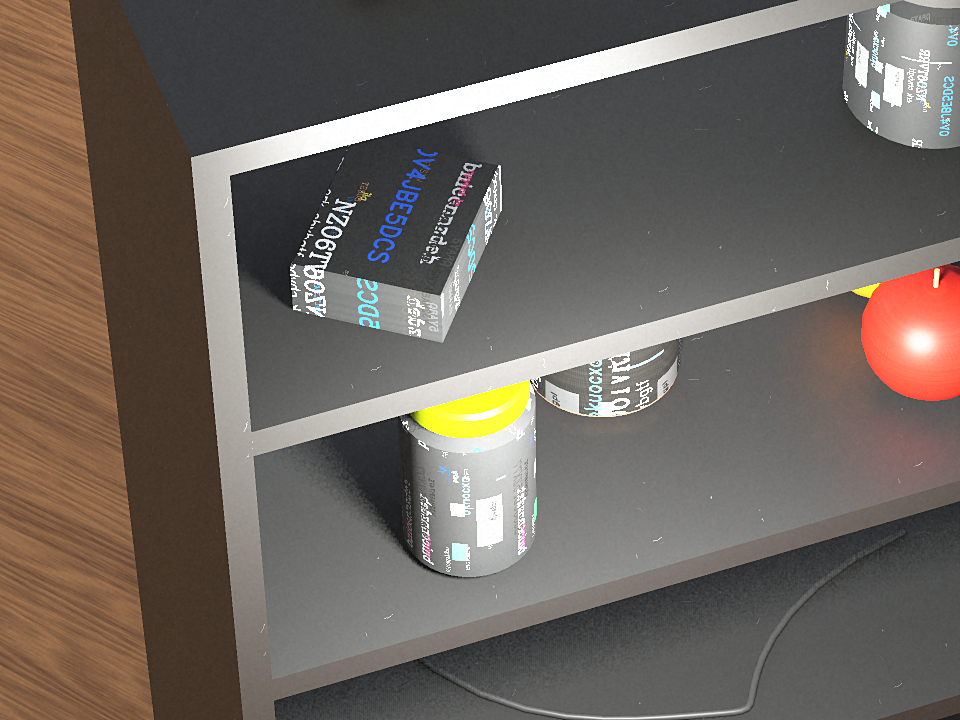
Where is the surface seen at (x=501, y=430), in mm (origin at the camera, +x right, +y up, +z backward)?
(9, -31, -1795)

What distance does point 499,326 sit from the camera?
1.742 meters

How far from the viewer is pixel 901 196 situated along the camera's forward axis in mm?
1793

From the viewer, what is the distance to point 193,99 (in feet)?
5.261

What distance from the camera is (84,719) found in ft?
7.348

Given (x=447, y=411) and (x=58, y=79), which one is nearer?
(x=447, y=411)

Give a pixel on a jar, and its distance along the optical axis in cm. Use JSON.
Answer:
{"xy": [470, 481], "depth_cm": 180.5}

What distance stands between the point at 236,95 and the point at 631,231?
0.242 meters

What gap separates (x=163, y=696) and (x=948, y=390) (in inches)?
17.29

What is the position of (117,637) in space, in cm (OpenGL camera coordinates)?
(-20.1, -15.4, -227.9)

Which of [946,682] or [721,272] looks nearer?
[721,272]

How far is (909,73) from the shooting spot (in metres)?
1.776

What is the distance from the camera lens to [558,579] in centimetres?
185.8

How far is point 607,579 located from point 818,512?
0.344 feet

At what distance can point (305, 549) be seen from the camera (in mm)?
1873

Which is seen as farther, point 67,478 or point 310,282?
point 67,478

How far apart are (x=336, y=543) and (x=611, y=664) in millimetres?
215

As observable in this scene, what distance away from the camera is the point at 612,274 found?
1.763 m
